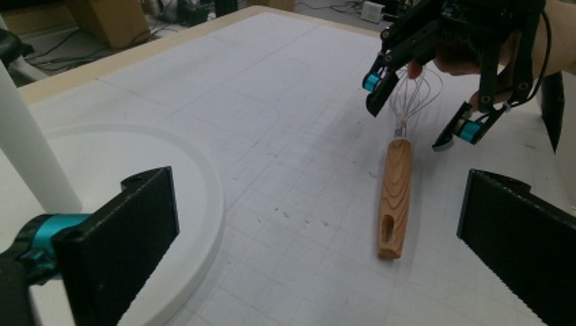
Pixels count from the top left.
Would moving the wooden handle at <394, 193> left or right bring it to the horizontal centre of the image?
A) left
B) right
A)
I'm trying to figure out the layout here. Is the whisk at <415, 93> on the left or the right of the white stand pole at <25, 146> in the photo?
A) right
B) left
A)
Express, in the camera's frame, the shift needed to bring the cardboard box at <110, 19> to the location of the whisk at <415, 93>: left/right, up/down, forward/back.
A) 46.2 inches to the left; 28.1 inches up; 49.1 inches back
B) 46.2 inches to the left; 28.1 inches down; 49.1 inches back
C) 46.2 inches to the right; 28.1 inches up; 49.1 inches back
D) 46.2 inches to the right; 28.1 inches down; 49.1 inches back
D)
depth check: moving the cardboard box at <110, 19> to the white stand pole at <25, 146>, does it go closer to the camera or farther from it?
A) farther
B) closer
B)
